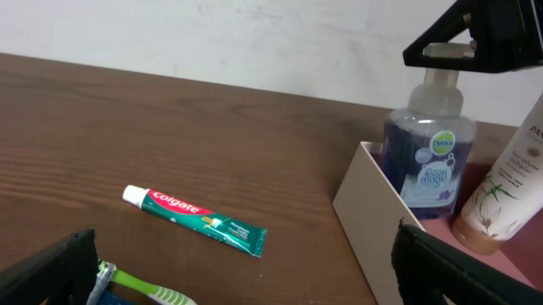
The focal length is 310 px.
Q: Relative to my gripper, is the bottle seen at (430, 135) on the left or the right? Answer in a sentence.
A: That's right.
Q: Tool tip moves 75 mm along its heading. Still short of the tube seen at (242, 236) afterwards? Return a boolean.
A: True
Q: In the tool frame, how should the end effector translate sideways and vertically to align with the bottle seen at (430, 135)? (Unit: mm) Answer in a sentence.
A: Move 171 mm right and 52 mm down.
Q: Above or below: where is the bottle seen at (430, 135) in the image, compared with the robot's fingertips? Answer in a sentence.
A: In the image, the bottle seen at (430, 135) is above the robot's fingertips.
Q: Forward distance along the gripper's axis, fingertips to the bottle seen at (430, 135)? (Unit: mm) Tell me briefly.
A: Around 178 mm to go.
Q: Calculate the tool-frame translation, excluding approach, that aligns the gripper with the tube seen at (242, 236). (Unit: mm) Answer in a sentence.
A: It's 3 mm right and 147 mm down.
